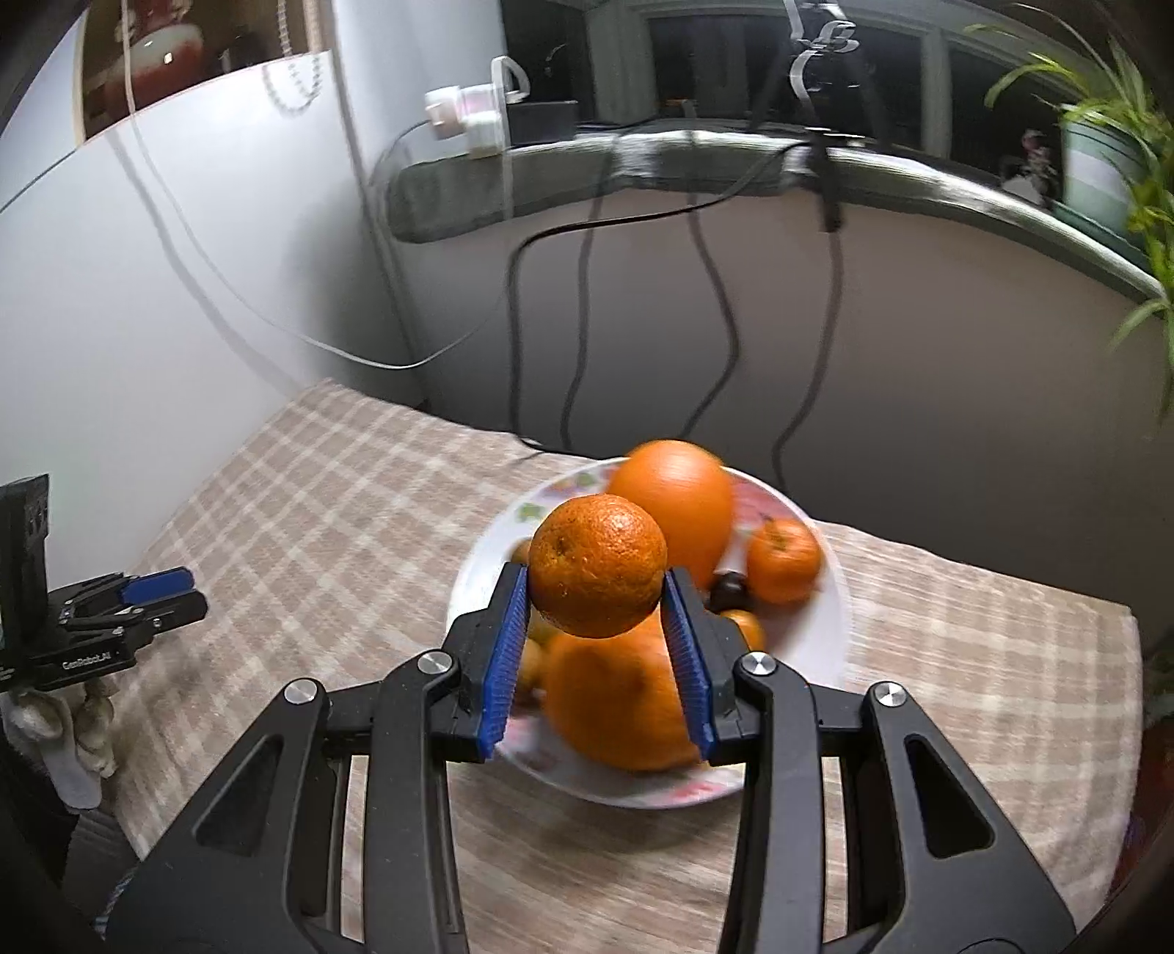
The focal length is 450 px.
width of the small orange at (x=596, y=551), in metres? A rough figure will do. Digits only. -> 0.04
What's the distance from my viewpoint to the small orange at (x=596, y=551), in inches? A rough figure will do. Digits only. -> 4
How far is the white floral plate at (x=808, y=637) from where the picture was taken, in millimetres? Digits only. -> 169
